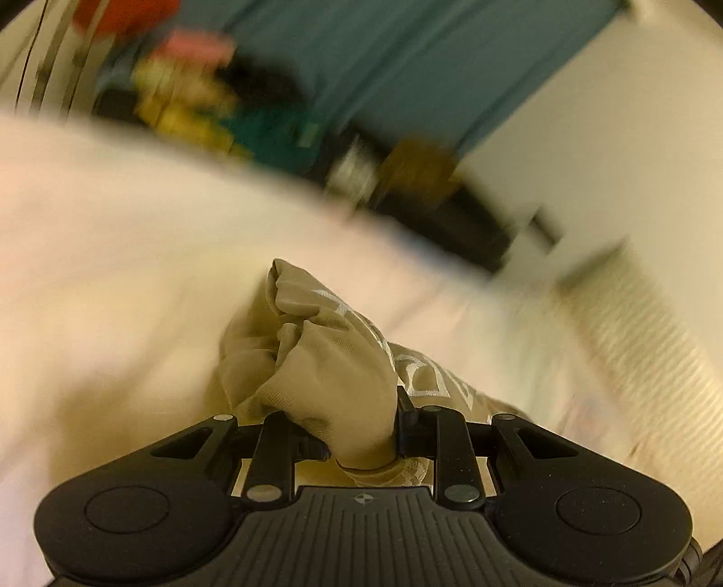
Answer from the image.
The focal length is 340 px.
Which of these two is further from the camera: the spot at pixel (x=475, y=220), the spot at pixel (x=286, y=167)? Answer in a sentence. In terms of distance to the camera, between the spot at pixel (x=475, y=220) and the spot at pixel (x=286, y=167) the larger belongs to the spot at pixel (x=475, y=220).
Let me know the depth of the spot at pixel (x=561, y=332). Answer in a sentence. The camera is separated from the spot at pixel (x=561, y=332) by 34.1 inches.
Say how much deeper the spot at pixel (x=509, y=61) sits than the spot at pixel (x=135, y=125). Answer in a sentence. The camera's distance to the spot at pixel (x=509, y=61) is greater than its distance to the spot at pixel (x=135, y=125) by 23.8 inches.
please estimate depth for the spot at pixel (x=246, y=79)
Answer in a sentence. The camera is separated from the spot at pixel (x=246, y=79) by 30.9 inches.
Report the depth value at the spot at pixel (x=508, y=313). Answer in a sentence. The spot at pixel (x=508, y=313) is at a depth of 26.3 inches.
how far between the spot at pixel (x=135, y=125) and the spot at pixel (x=246, y=79)
Answer in a sentence. The spot at pixel (x=246, y=79) lies at a distance from the spot at pixel (x=135, y=125) of about 15.4 inches.
